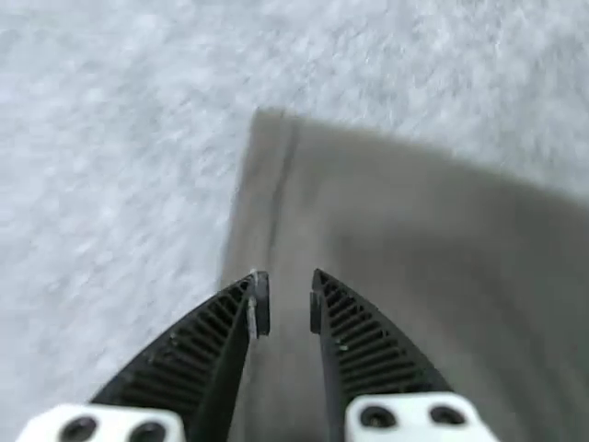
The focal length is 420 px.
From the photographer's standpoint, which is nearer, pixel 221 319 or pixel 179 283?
pixel 221 319

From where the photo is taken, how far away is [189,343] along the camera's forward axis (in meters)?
0.095

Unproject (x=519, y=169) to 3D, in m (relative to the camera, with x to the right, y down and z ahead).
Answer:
(0.100, -0.020, 0.180)

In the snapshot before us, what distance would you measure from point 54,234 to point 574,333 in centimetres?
23.3

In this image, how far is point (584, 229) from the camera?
0.602 feet

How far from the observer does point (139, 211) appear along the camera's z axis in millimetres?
180

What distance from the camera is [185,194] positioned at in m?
0.179

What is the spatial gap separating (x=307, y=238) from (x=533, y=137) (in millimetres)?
105

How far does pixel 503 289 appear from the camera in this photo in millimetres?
187

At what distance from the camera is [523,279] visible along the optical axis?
0.186 metres

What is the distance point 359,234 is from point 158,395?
0.120 metres

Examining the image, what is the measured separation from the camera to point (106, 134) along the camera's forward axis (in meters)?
0.175

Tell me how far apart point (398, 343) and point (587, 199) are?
0.468 ft

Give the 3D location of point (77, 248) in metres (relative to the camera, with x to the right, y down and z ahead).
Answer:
(-0.090, 0.014, 0.182)

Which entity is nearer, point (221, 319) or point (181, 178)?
point (221, 319)

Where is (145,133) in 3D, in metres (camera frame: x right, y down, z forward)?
(-0.058, -0.035, 0.176)

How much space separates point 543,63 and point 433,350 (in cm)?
13.1

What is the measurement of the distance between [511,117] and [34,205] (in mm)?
205

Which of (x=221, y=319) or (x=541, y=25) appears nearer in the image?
(x=221, y=319)

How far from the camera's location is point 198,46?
171 millimetres

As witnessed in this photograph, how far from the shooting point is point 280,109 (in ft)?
0.574
